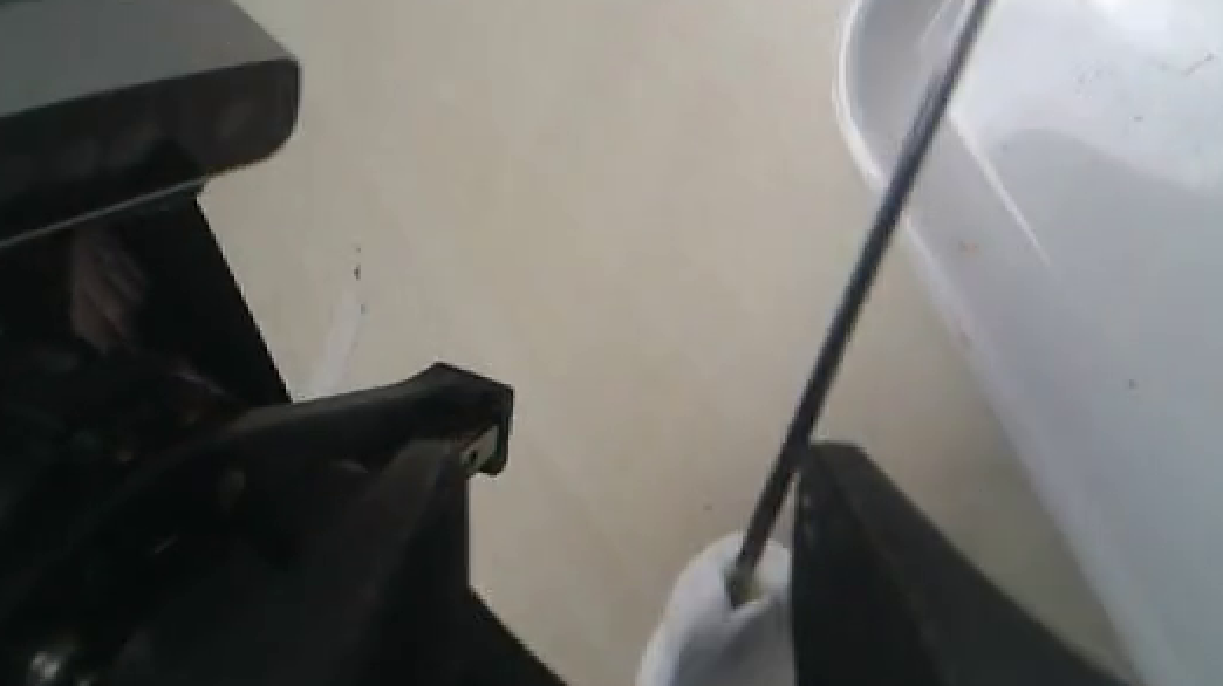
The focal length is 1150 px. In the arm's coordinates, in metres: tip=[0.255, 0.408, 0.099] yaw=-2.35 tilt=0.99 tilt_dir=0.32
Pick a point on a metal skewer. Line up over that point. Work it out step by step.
Metal skewer: pixel (898, 186)
Going straight down, the gripper lands at: (1180, 439)
Gap right in the picture ≈ -0.049 m
Gap up in the picture ≈ 0.042 m
Picture right, in the arm's axes = (cos(yaw), sin(yaw)) = (cos(-2.35), sin(-2.35)) = (-0.703, -0.711)
Picture up, in the arm's axes = (-sin(yaw), cos(yaw)) = (0.711, -0.703)
Move = gap right * picture right + gap up * picture up = -0.049 * (-0.703, -0.711) + 0.042 * (0.711, -0.703) = (0.064, 0.005) m
Target = tip + move = (0.255, 0.408) + (0.064, 0.005) = (0.319, 0.413) m
Length of the move = sqrt(0.064^2 + 0.005^2) = 0.064 m
Lined up already (within 0.02 m)? 0.064 >= 0.02, so no
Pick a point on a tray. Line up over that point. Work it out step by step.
Tray: pixel (1205, 293)
Going straight down, the gripper lands at: (1180, 439)
Gap right in the picture ≈ 0.004 m
Gap up in the picture ≈ 0.023 m
Picture right, in the arm's axes = (cos(yaw), sin(yaw)) = (cos(-2.35), sin(-2.35)) = (-0.703, -0.711)
Picture up, in the arm's axes = (-sin(yaw), cos(yaw)) = (0.711, -0.703)
Move = gap right * picture right + gap up * picture up = 0.004 * (-0.703, -0.711) + 0.023 * (0.711, -0.703) = (0.014, -0.019) m
Target = tip + move = (0.255, 0.408) + (0.014, -0.019) = (0.269, 0.389) m
Length of the move = sqrt(0.014^2 + (-0.019)^2) = 0.024 m
Lined up already (within 0.02 m)? 0.024 >= 0.02, so no
